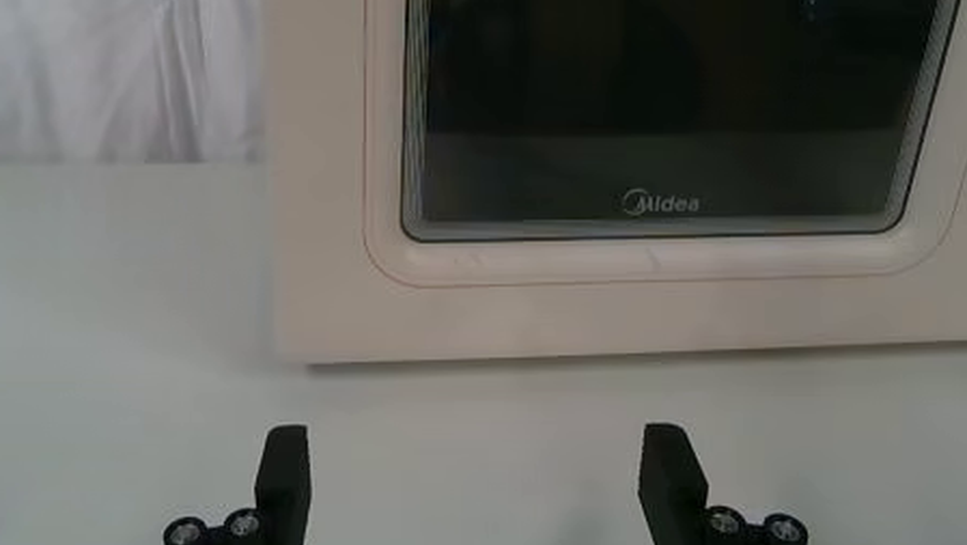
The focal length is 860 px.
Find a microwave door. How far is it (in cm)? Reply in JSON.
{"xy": [681, 93], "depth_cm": 35.3}
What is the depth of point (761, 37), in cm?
34.6
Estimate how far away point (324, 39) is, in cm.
32.0
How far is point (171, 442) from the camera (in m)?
0.36
